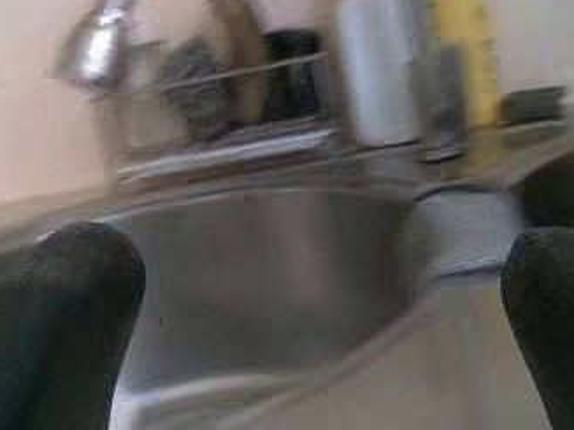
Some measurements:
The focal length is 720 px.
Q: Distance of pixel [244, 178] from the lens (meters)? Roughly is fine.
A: Somewhere near 0.58 m.
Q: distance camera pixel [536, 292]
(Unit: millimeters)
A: Its depth is about 95 mm.
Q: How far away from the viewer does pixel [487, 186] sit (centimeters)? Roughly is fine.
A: 43 cm.
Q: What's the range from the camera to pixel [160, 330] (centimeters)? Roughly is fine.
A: Depth: 57 cm.
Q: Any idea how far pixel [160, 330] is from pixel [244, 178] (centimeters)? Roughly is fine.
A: Around 14 cm.
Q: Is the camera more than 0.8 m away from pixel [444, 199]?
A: No.
